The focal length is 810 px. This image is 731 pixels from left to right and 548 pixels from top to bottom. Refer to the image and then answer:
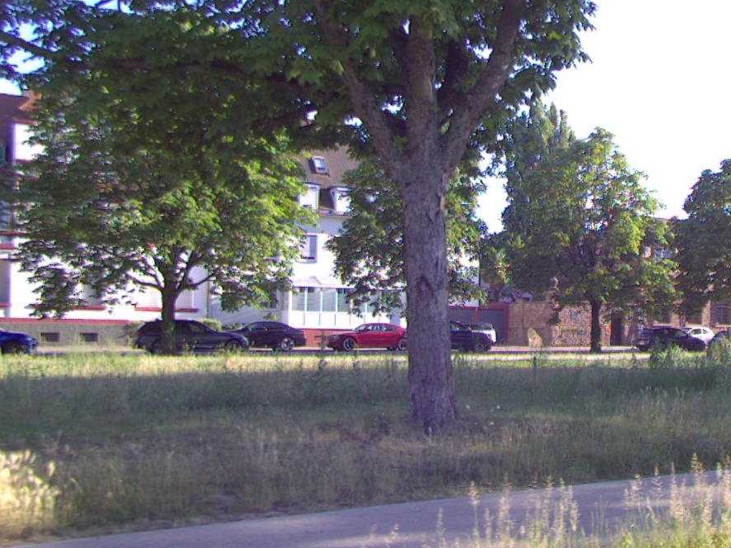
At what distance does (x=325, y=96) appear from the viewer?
8.88 meters

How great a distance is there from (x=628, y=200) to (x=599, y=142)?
10.1 ft

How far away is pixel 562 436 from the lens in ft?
25.6

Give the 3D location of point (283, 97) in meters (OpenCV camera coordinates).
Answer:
(-0.95, -2.06, 10.40)

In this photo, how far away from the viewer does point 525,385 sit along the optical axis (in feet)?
38.3

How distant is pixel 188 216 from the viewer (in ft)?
93.7

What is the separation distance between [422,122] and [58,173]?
2518 cm

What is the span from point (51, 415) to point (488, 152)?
8336mm

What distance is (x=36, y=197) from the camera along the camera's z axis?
28459 millimetres

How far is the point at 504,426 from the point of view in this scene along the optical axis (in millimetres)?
8130

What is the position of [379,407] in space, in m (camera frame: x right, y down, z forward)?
(0.17, 1.38, 8.78)

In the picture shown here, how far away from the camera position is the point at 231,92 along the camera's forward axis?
964 cm

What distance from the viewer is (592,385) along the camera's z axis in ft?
37.6

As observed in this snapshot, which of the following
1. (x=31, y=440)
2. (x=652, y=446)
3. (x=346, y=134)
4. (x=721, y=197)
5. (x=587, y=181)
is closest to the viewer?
(x=31, y=440)

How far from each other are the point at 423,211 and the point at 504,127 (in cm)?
550

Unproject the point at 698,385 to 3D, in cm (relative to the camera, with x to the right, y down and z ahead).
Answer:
(522, 169, 1212)

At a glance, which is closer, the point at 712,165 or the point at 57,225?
the point at 57,225

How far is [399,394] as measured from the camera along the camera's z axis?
35.0 feet

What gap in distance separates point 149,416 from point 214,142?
422cm

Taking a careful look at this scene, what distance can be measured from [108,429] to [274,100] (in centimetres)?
574

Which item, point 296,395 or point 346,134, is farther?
point 346,134

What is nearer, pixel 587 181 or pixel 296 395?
pixel 296 395

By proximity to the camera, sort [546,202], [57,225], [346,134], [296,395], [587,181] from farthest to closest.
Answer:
[587,181] → [546,202] → [57,225] → [346,134] → [296,395]
